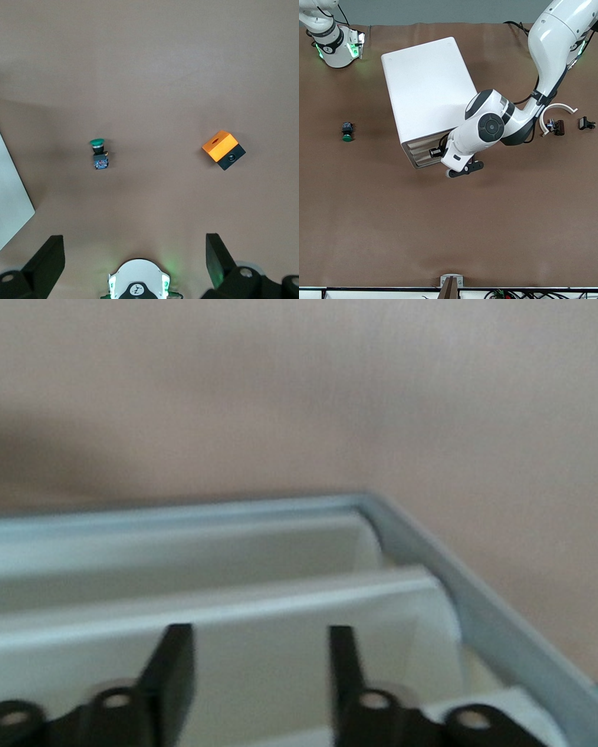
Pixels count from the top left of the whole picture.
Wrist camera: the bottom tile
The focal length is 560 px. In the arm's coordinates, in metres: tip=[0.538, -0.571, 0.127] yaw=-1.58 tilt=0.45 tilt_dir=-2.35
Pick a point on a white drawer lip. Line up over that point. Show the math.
White drawer lip: pixel (190, 611)
Spot straight below the gripper: (188, 499)
Offset right in the picture ≈ -0.013 m
Offset up in the picture ≈ -0.009 m
Picture right, in the arm's axes = (cos(yaw), sin(yaw)) = (cos(-1.58), sin(-1.58)) = (-0.009, -1.000)
Picture up, in the arm's axes = (-sin(yaw), cos(yaw)) = (1.000, -0.009)
Move = offset right × picture right + offset up × picture up = -0.013 × (-0.009, -1.000) + (-0.009) × (1.000, -0.009) = (-0.009, 0.013) m
New position = tip + move = (0.538, -0.571) + (-0.009, 0.013) = (0.529, -0.558) m
Distance to move = √((-0.009)² + 0.013²) = 0.016 m
Lined up already (within 0.02 m)? 0.016 < 0.02, so yes
